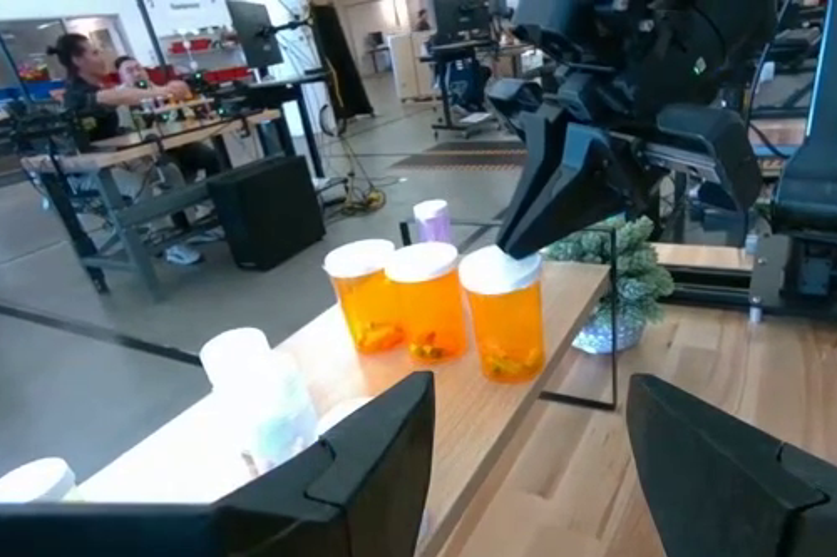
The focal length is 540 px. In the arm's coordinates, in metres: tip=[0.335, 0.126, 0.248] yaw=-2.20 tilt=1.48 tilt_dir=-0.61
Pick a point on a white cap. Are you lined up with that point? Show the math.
White cap: at (494, 275)
Spot straight below the gripper: below the picture
Error right in the picture ≈ -0.016 m
Error up in the picture ≈ 0.183 m
Picture right, in the arm's axes = (cos(yaw), sin(yaw)) = (cos(-2.20), sin(-2.20)) = (-0.589, -0.808)
Picture up, in the arm's axes = (-sin(yaw), cos(yaw)) = (0.808, -0.589)
Move = error right · picture right + error up · picture up = -0.016 · (-0.589, -0.808) + 0.183 · (0.808, -0.589) = (0.157, -0.095) m
Goal = tip + move = (0.335, 0.126) + (0.157, -0.095) = (0.492, 0.031) m
Distance to move = √(0.157² + (-0.095)²) = 0.184 m
Lined up (within 0.02 m)? 0.184 ≥ 0.02, so no
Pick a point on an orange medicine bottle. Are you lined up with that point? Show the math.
Orange medicine bottle: at (357, 261)
Spot straight below the gripper: below the picture
Error right in the picture ≈ -0.103 m
Error up in the picture ≈ 0.228 m
Picture right, in the arm's axes = (cos(yaw), sin(yaw)) = (cos(-2.20), sin(-2.20)) = (-0.589, -0.808)
Picture up, in the arm's axes = (-sin(yaw), cos(yaw)) = (0.808, -0.589)
Move = error right · picture right + error up · picture up = -0.103 · (-0.589, -0.808) + 0.228 · (0.808, -0.589) = (0.245, -0.051) m
Goal = tip + move = (0.335, 0.126) + (0.245, -0.051) = (0.580, 0.075) m
Distance to move = √(0.245² + (-0.051)²) = 0.250 m
Lined up (within 0.02 m)? 0.250 ≥ 0.02, so no
